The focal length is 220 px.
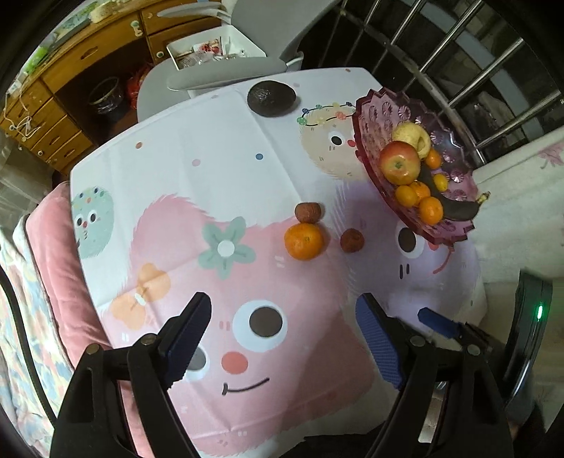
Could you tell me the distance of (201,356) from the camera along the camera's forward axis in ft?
0.78

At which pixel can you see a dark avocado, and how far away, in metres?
(271, 98), 0.264 metres

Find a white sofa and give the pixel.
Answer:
(518, 197)

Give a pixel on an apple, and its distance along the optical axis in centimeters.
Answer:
(400, 162), 26.6 centimeters

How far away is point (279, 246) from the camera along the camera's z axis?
10.83 inches

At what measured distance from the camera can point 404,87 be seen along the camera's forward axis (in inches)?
16.11

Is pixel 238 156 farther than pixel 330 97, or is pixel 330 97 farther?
pixel 330 97

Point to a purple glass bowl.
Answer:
(373, 116)

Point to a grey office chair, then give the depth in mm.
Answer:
(225,70), 292 mm

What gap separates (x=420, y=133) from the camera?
0.879 ft

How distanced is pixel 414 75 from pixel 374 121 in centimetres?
29.9

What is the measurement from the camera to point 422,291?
0.30 metres

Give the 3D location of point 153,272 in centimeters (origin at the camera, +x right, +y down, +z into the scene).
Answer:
(-16.6, 4.3, 24.6)

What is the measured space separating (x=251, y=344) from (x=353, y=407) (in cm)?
20.0

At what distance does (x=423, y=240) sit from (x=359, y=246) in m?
0.15

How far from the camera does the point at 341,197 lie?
0.30m

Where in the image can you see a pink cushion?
(60,260)

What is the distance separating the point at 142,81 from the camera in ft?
2.59

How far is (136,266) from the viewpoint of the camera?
0.24m

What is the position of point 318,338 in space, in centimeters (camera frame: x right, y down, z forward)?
(4.9, 13.0, 26.2)

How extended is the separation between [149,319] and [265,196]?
228 mm

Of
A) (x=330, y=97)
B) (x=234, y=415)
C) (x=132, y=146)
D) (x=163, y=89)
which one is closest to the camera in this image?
(x=234, y=415)

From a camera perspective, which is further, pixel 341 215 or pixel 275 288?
pixel 341 215
